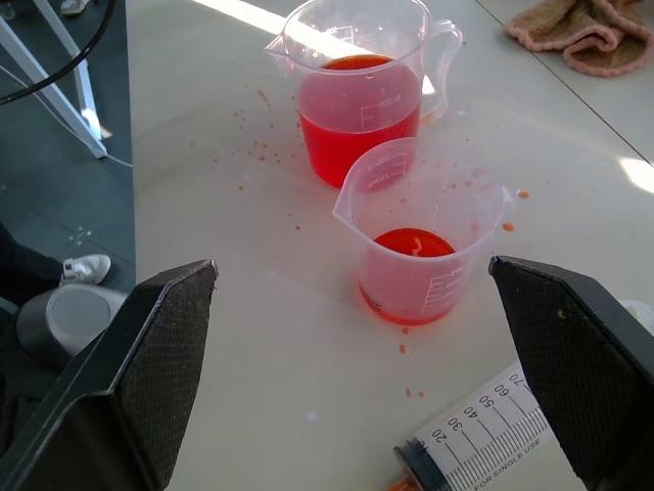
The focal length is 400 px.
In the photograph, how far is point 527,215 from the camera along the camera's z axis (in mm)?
286

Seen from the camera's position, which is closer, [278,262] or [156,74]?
[278,262]

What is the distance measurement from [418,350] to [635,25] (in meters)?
0.36

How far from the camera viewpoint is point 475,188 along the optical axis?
0.740ft

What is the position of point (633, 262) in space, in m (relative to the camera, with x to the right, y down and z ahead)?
(0.199, 0.011, 0.256)

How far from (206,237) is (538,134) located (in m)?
0.28

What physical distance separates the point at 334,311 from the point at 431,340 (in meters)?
0.06

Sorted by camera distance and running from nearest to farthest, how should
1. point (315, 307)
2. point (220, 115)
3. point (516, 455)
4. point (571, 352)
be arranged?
point (571, 352), point (516, 455), point (315, 307), point (220, 115)

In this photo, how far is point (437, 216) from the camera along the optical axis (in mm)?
252

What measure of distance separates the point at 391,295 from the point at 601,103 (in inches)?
10.53

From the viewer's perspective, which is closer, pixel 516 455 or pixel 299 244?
pixel 516 455

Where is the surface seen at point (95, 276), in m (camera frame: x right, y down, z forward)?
(-0.657, 0.091, 1.153)

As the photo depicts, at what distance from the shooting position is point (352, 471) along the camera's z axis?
8.13 inches

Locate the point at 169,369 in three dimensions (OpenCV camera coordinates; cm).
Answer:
(-2.7, 2.2, 7.0)

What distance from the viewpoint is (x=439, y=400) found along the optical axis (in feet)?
0.72

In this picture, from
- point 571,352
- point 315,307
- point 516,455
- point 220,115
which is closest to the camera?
point 571,352

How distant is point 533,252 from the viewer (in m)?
0.27

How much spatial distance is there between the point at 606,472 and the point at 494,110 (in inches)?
13.29

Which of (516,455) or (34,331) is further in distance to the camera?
(34,331)

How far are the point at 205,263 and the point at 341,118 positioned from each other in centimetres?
18.5

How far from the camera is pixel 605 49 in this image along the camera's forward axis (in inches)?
13.82

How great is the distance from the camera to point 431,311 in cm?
23.5

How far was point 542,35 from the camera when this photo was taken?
1.270 feet
